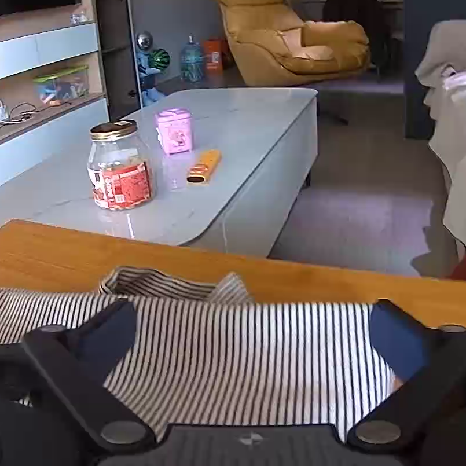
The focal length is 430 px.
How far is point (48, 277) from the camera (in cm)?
36.0
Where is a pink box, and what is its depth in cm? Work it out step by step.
Pixel: (173, 123)
Endpoints: (172, 108), (177, 152)
Apparent span = √((177 - 172)² + (152 - 108)²) = 44 px
Actual span ≈ 10.1 cm
Depth = focal length × actual span / apparent span = 430 × 10.1 / 44 = 98.7 cm
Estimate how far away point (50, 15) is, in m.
2.310
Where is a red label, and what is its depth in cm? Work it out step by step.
Pixel: (118, 188)
Endpoints: (118, 168), (124, 209)
Apparent span = √((124 - 118)² + (209 - 168)²) = 41 px
Actual span ≈ 7.1 cm
Depth = focal length × actual span / apparent span = 430 × 7.1 / 41 = 74.5 cm
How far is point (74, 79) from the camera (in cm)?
264.1
